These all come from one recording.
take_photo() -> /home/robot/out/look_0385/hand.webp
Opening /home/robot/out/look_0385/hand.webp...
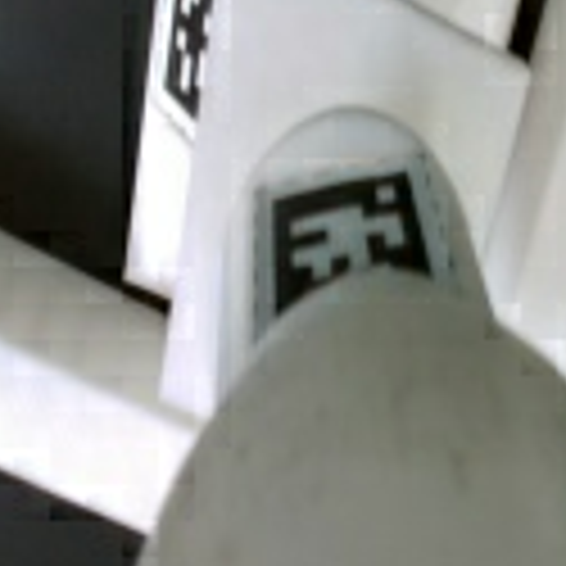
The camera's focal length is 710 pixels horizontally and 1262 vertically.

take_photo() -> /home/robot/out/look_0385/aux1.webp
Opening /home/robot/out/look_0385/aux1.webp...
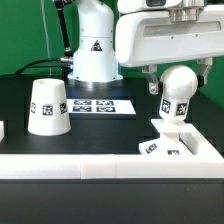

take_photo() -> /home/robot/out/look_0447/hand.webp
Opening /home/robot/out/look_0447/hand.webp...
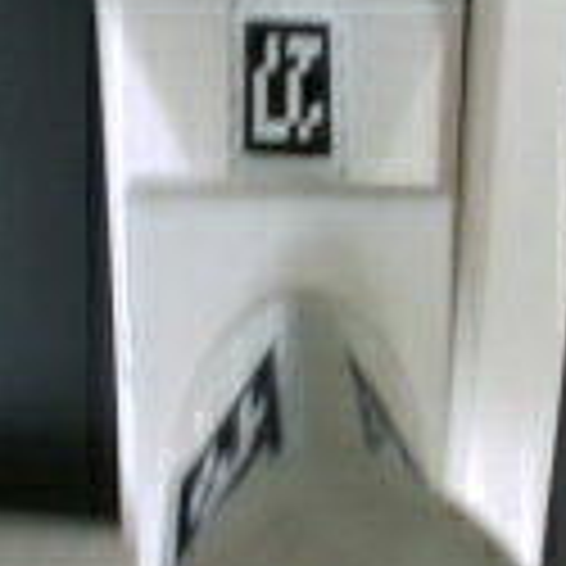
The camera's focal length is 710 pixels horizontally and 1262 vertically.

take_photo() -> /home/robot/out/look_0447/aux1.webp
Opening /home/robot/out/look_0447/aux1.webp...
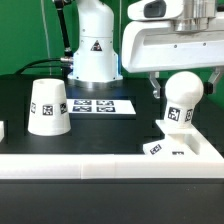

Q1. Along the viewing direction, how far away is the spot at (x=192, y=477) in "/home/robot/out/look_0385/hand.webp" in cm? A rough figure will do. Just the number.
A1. 7

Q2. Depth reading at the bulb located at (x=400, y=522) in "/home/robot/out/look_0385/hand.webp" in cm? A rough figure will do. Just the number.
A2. 5

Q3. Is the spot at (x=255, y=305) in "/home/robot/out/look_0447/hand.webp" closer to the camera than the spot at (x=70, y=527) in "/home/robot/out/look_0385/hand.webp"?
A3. Yes.

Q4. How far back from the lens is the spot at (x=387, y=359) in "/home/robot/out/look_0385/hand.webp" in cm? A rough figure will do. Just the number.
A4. 6

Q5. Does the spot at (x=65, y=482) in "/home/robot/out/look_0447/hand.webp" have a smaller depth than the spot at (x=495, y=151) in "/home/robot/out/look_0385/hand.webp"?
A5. No.

